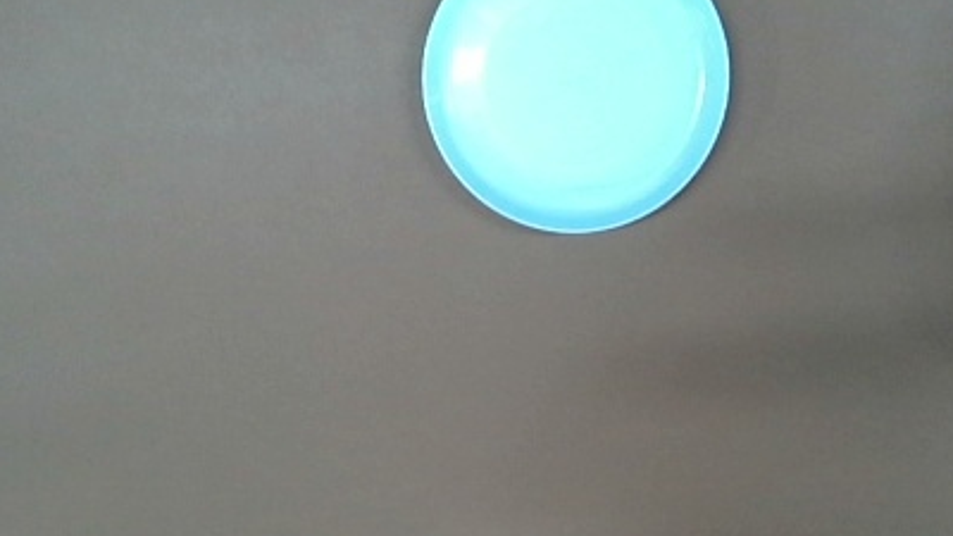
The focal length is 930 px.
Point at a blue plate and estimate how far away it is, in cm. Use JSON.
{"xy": [572, 55], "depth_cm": 57.2}
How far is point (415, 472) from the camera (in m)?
0.63
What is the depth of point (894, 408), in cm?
60.6
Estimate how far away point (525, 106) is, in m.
0.58
